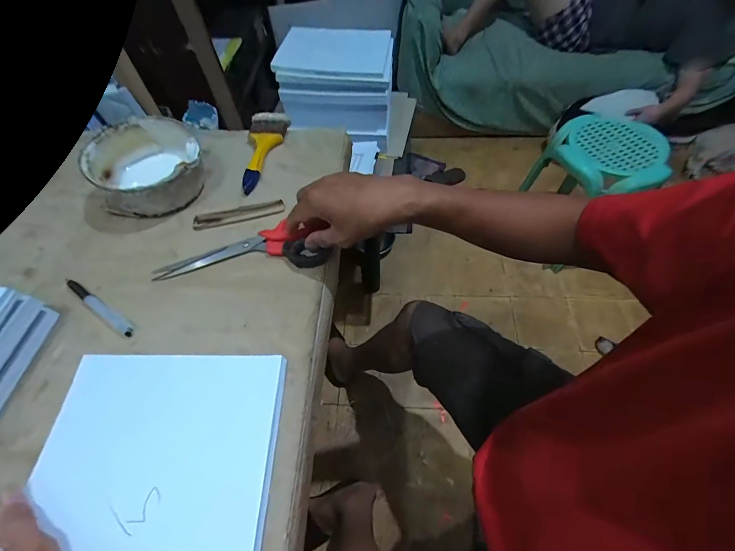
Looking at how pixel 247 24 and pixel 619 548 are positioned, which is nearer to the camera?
pixel 619 548

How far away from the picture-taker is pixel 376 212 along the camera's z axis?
13.71 inches

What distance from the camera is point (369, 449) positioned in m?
0.94

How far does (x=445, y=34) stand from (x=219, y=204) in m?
1.32

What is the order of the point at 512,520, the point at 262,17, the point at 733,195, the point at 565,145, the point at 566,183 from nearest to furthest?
the point at 733,195
the point at 512,520
the point at 565,145
the point at 262,17
the point at 566,183

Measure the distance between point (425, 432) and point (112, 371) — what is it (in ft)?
2.72

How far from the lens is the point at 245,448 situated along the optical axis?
0.32 meters

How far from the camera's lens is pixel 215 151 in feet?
1.79

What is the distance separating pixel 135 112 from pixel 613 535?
1006 millimetres

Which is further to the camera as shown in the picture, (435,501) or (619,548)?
(435,501)

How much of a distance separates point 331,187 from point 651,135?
3.574 ft

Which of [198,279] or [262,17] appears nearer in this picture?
[198,279]

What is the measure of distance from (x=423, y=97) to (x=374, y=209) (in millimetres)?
1207

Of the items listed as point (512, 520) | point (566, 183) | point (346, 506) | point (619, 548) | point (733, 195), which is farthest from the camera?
point (566, 183)

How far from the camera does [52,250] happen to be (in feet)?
1.47

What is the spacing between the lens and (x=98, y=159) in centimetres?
46.0

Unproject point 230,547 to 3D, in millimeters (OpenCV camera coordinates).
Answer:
(-116, 231, 282)

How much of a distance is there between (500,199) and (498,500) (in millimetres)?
354

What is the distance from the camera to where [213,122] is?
811 mm

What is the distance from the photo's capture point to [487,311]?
1176 millimetres

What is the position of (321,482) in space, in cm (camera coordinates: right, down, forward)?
(-12.5, 56.0, 90.2)

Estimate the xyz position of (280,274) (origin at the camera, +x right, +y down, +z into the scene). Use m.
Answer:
(-0.109, -0.001, 0.421)

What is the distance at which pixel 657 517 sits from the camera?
9.98 inches
